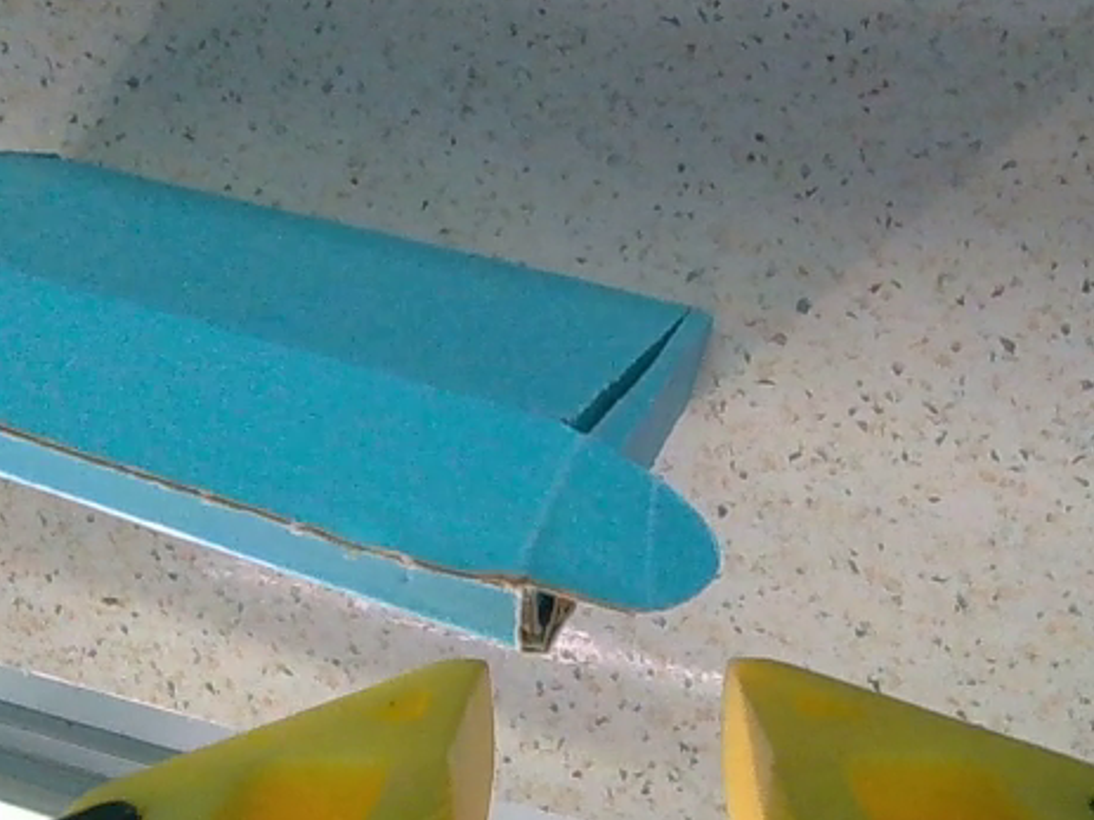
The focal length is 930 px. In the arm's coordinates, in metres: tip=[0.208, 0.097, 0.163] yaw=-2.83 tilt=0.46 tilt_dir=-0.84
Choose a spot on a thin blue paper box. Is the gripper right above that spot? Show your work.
Thin blue paper box: at (424, 428)
Going straight down, the gripper lands at: (718, 469)
Error right in the picture: about -0.030 m
Error up in the picture: about 0.024 m
Picture right, in the arm's axes = (cos(yaw), sin(yaw)) = (cos(-2.83), sin(-2.83)) = (-0.952, -0.307)
Picture up, in the arm's axes = (-sin(yaw), cos(yaw)) = (0.307, -0.952)
Move = error right * picture right + error up * picture up = -0.030 * (-0.952, -0.307) + 0.024 * (0.307, -0.952) = (0.036, -0.014) m
New position = tip + move = (0.208, 0.097) + (0.036, -0.014) = (0.244, 0.083) m
Distance to move = sqrt(0.036^2 + (-0.014)^2) = 0.039 m
Lined up (within 0.02 m)? 0.039 >= 0.02, so no
